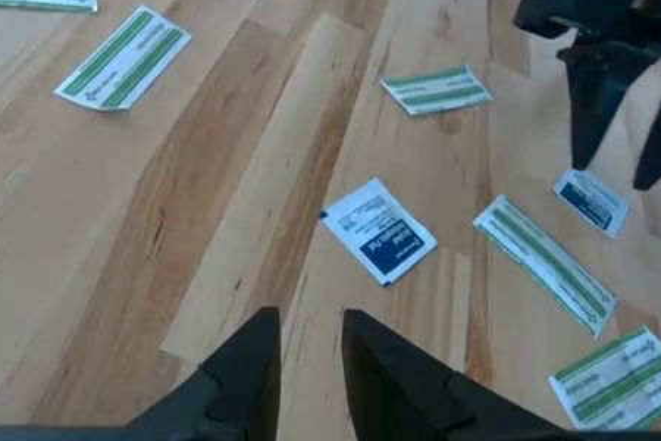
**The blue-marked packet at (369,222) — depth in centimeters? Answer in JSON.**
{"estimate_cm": 25.2}

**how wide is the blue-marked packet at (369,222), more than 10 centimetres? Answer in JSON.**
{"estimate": false}

